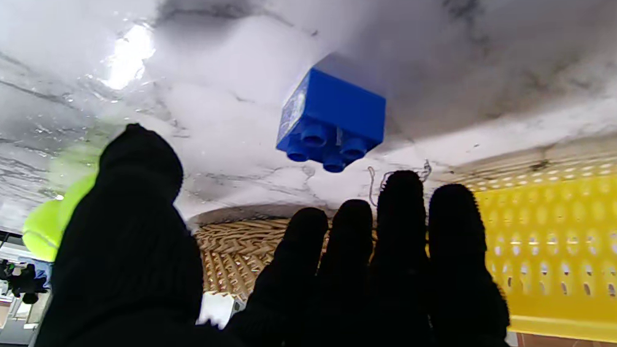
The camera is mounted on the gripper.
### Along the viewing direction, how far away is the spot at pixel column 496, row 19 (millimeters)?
89 millimeters

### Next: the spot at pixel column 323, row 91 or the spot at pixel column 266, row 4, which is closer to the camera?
the spot at pixel column 266, row 4

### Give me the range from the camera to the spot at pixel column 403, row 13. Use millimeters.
92 millimeters

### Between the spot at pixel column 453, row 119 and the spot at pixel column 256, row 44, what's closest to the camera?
the spot at pixel column 256, row 44

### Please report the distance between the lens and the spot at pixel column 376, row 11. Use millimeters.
93 millimeters

